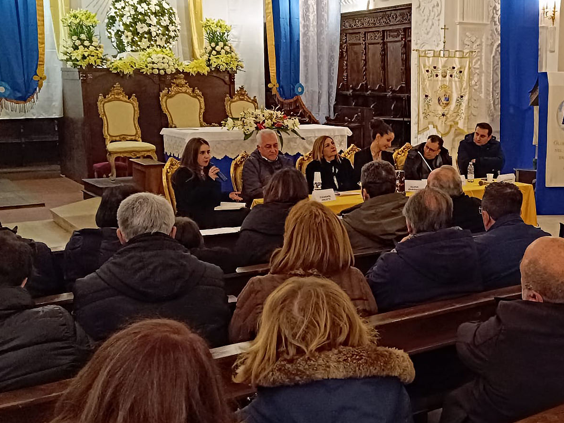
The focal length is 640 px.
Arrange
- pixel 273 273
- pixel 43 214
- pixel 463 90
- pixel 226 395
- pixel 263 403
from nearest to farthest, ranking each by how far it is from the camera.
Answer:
pixel 263 403 → pixel 226 395 → pixel 273 273 → pixel 43 214 → pixel 463 90

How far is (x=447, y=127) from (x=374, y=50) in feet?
9.13

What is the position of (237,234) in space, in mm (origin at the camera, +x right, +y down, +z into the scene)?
(-281, 144, 4039)

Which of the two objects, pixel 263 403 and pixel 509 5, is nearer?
pixel 263 403

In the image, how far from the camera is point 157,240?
2.45 meters

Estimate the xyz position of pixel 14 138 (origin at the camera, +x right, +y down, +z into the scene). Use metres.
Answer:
(-4.06, -1.11, 9.65)

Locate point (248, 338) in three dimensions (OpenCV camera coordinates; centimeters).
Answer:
(-13, 49, 253)

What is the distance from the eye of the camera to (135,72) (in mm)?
9334

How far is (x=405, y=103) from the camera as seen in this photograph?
1034cm

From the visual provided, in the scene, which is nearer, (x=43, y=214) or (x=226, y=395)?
(x=226, y=395)

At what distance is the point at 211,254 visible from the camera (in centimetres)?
334

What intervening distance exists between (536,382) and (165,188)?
4.44 m

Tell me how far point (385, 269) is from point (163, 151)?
23.7 feet

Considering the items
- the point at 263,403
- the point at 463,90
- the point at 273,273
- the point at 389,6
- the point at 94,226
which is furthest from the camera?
the point at 389,6

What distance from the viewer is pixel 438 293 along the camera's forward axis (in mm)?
2826

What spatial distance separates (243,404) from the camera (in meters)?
2.68

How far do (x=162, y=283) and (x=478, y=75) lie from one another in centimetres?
751

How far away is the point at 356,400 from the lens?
60.0 inches

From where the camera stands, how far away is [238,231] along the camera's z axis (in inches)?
158

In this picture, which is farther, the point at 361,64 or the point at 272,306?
the point at 361,64

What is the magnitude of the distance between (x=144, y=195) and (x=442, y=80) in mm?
6616

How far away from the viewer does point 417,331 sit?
2641 mm

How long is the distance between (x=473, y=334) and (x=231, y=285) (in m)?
1.48
